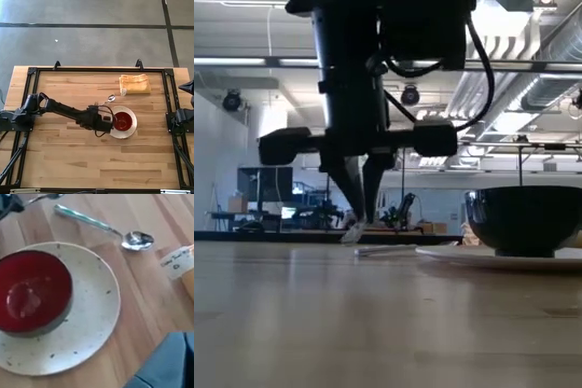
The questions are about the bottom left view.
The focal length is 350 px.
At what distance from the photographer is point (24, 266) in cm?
48.8

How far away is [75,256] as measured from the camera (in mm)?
552

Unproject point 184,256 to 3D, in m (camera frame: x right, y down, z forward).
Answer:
(0.122, -0.048, 0.481)

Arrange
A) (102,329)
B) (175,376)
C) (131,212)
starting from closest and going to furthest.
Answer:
(175,376) → (102,329) → (131,212)

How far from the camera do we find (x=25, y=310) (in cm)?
48.8

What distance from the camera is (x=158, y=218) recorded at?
576mm

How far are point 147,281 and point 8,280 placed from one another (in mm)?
192

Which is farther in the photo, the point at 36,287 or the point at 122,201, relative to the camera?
the point at 122,201

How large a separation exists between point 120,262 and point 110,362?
156mm

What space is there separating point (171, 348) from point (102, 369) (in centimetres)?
38.8

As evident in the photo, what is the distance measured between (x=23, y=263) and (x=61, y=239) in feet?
0.35

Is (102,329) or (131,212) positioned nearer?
(102,329)

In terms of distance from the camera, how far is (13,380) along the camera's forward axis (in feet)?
1.55

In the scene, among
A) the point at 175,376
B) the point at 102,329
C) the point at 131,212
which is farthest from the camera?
the point at 131,212

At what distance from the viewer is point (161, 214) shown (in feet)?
1.90

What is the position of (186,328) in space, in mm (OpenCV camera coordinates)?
(125, 52, 479)

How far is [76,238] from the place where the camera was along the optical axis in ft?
1.88

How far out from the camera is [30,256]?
1.580 feet

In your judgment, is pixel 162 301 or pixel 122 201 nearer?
pixel 162 301

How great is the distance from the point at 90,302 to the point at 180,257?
14.2cm

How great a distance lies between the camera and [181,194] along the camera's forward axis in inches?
23.47

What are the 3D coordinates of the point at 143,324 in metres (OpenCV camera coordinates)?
(0.065, 0.046, 0.489)

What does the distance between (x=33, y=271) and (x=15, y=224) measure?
0.460ft
